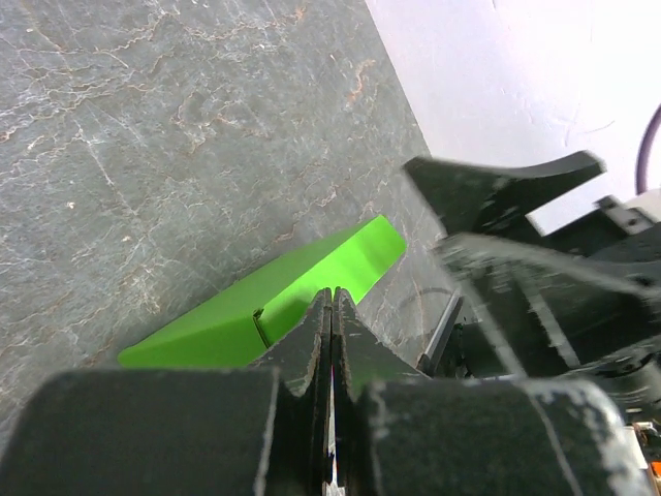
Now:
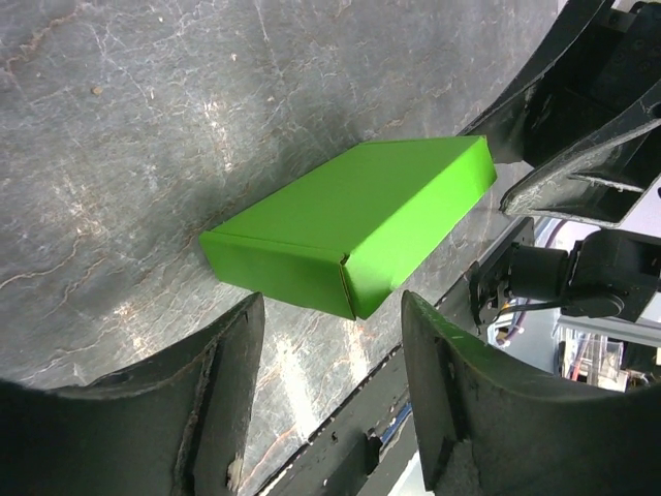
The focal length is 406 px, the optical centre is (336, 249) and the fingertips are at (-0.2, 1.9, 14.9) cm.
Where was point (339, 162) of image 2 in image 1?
[233, 288]
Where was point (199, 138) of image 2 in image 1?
[33, 295]
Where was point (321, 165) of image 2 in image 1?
[213, 296]
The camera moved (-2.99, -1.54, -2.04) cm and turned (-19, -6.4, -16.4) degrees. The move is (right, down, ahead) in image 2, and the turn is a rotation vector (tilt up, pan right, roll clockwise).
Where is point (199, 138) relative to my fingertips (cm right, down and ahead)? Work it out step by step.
Same point in image 1: (33, 295)
Lens distortion: small
Without the rotation = (33, 295) rotated by (19, 6.4, 16.4) degrees = (103, 82)
Disparity in x = 103 - 199 = -96 px
Pixels from centre = 103 - 336 = -233 px
Depth = (focal length * move right - pixels from centre * move ahead) / disparity = (406 * (-2.99) - (-233) * (-2.04)) / (-96) = (-1213.94 - 475.32) / (-96) = -1689.26 / (-96) = 17.6 cm
Right of the camera = (x - centre x) * depth / focal length = (199 - 336) * 17.6 / 406 = -5.9 cm
Down from the camera = (y - centre y) * depth / focal length = (138 - 249) * 17.6 / 406 = -4.8 cm
Offset = (right, down, depth) - fingertips = (-5.9, -4.8, 17.6) - (-0.2, 1.9, 14.9) = (-5.7, -6.7, 2.7) cm
Between the fingers? no
